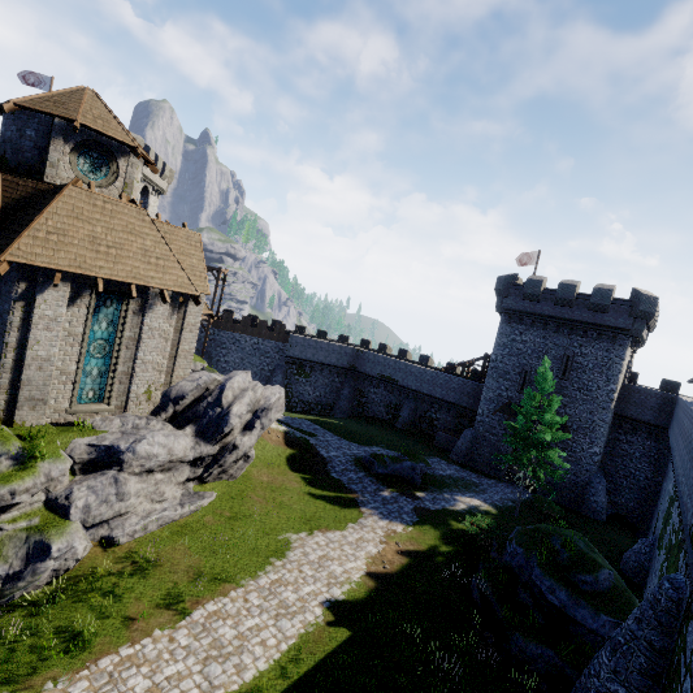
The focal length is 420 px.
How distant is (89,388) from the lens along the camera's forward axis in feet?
57.1

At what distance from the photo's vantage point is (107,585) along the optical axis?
14145 mm

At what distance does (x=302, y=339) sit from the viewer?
48650mm

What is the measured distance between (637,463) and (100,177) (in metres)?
40.0

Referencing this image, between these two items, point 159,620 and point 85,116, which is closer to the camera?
point 159,620

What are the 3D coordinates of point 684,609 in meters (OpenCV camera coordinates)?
(8.83, 6.85, 10.65)

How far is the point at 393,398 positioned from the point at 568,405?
739 inches

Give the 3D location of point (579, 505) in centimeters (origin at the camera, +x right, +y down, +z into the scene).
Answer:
(1787, 1215, 3143)

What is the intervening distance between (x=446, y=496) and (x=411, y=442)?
36.9 feet

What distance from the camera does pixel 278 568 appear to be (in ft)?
56.4

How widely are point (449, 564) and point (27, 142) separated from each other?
2633cm

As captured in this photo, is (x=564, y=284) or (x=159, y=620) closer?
(x=159, y=620)

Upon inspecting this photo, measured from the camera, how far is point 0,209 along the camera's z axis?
54.3 ft

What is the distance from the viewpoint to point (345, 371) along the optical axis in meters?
49.7

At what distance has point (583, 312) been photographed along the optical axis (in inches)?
1253

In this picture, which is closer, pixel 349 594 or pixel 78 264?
pixel 78 264

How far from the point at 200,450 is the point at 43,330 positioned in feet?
25.3

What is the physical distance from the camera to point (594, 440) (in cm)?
3128

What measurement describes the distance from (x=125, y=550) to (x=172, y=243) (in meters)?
14.6

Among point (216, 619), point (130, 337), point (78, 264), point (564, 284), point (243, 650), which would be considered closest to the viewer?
point (243, 650)

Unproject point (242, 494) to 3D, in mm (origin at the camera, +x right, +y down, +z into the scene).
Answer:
(-5240, 7539, 21588)

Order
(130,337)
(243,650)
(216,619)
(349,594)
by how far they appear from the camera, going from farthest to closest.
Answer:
(130,337)
(349,594)
(216,619)
(243,650)

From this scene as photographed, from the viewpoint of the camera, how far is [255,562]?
17.3m
